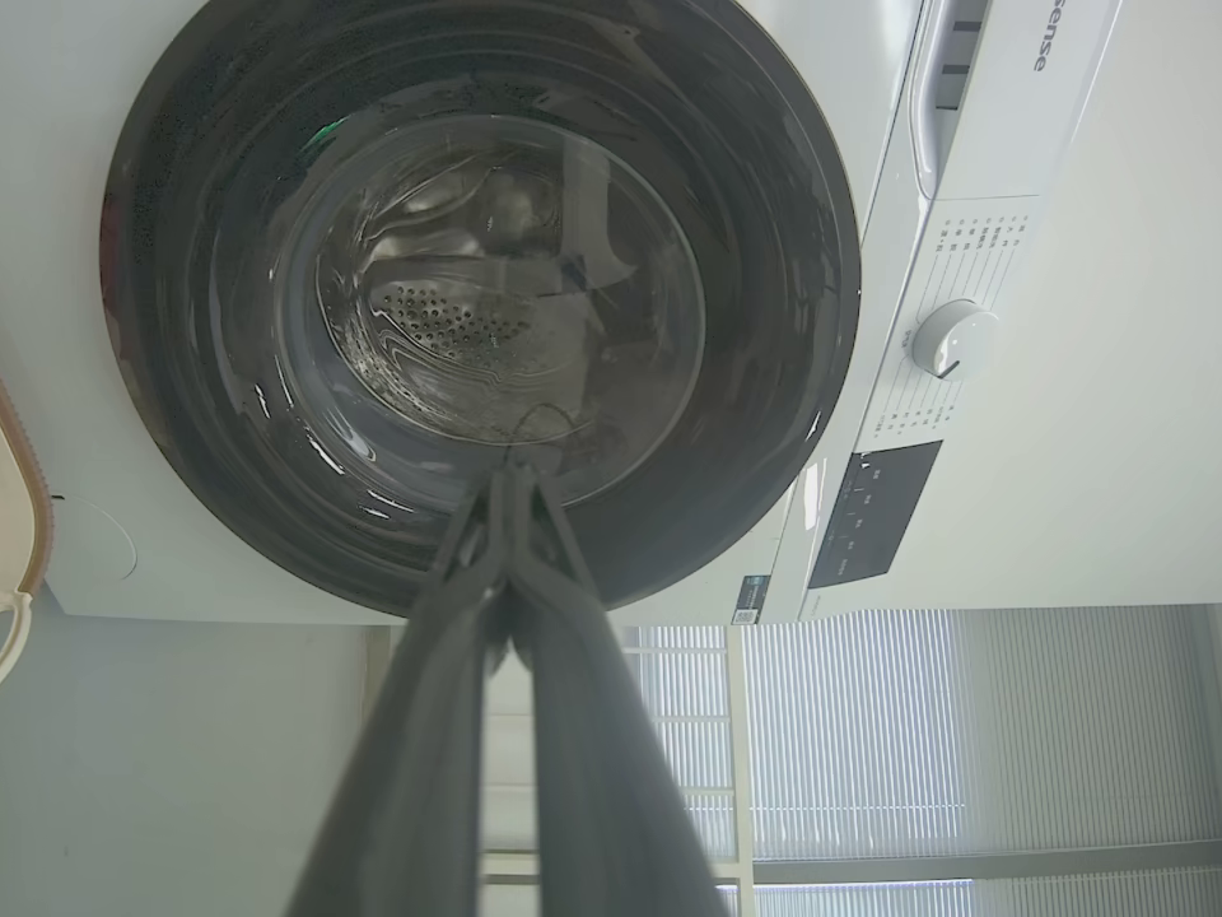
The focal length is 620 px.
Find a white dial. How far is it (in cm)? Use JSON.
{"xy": [952, 338], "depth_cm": 43.6}
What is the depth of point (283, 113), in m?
0.350
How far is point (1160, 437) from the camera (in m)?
0.526
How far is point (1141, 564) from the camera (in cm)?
61.4
